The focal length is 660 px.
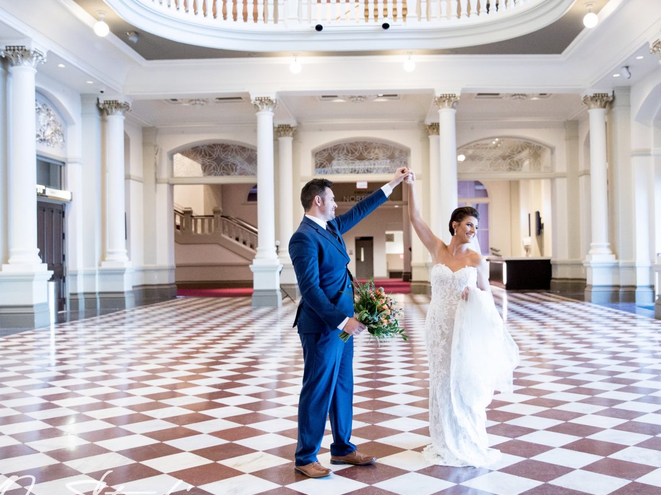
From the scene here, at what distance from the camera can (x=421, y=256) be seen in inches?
746

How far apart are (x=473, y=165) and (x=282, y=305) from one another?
7.51 metres

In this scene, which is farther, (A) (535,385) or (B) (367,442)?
(A) (535,385)

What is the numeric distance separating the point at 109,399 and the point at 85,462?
1.96 metres

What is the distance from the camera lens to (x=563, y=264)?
19568 millimetres

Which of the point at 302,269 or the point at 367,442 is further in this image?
the point at 367,442

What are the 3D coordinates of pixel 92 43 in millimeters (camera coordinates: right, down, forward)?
(-4797, -4127, 13777)

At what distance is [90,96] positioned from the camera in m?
16.0

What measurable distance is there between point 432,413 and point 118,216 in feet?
44.0

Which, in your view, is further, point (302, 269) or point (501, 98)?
point (501, 98)

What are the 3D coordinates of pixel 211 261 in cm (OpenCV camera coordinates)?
(-460, 55, 2618)

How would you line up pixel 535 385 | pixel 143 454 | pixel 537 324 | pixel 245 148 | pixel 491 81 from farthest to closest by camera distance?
pixel 245 148 → pixel 491 81 → pixel 537 324 → pixel 535 385 → pixel 143 454

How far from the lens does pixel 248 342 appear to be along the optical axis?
9.90 metres

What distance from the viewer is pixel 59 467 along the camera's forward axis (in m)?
4.13

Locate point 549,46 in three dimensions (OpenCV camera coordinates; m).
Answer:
(4.83, -4.43, 14.37)

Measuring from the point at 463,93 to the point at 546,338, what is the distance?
29.1 feet

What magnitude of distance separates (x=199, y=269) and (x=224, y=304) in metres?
8.93

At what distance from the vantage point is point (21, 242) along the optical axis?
12.2 meters

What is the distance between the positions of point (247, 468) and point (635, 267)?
43.1 feet

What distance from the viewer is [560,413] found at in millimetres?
5142

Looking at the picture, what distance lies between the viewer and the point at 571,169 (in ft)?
62.4

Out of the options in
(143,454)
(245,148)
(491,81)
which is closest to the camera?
(143,454)

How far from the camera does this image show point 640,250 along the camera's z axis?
48.6 ft
